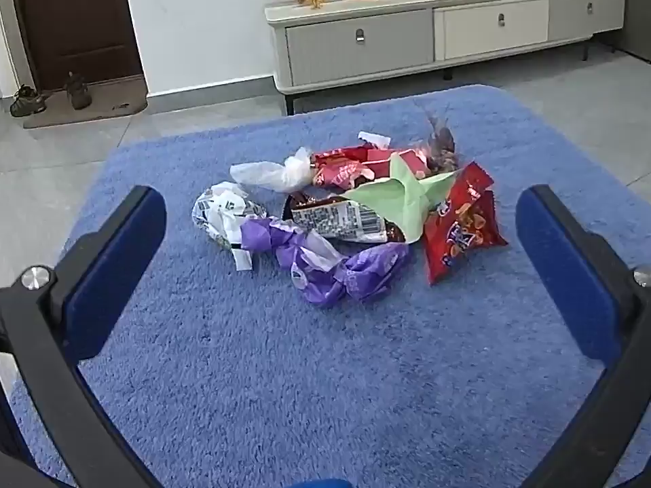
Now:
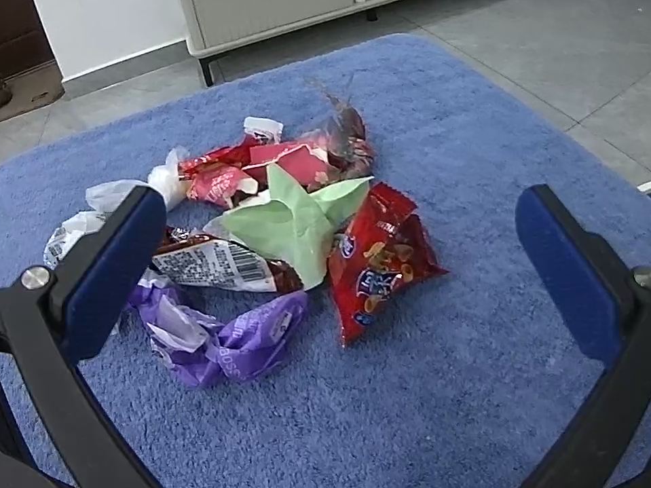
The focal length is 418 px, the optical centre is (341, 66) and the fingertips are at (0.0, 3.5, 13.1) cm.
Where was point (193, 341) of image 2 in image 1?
[330, 262]
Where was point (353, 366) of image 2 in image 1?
[436, 298]
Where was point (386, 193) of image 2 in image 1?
[475, 170]
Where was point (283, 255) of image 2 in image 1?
[392, 219]
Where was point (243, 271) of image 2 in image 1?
[365, 225]
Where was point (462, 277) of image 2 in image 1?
[517, 248]
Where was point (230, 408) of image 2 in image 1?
[341, 323]
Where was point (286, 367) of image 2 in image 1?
[387, 295]
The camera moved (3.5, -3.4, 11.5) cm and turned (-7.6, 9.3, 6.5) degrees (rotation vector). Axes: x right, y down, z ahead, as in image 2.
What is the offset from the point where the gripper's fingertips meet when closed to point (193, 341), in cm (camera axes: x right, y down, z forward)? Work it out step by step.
In image 1: (330, 262)
Lens distortion: too large to triangulate
Depth by eye ≈ 16.1 cm
Right of the camera ≈ -7.2 cm
Down from the camera ≈ 13.4 cm
Offset = (right, down, depth) − fingertips = (-7.2, 13.4, 16.1) − (0.0, 3.5, 13.1) = (-7.2, 9.9, 3.0) cm
Between the fingers? no
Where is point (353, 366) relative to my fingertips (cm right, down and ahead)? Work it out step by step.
In image 1: (436, 298)
Lens distortion: too large to triangulate
Depth by eye ≈ 18.1 cm
Right of the camera ≈ 0.6 cm
Down from the camera ≈ 16.1 cm
Offset = (right, down, depth) − fingertips = (0.6, 16.1, 18.1) − (0.0, 3.5, 13.1) = (0.6, 12.6, 5.0) cm
Between the fingers? no
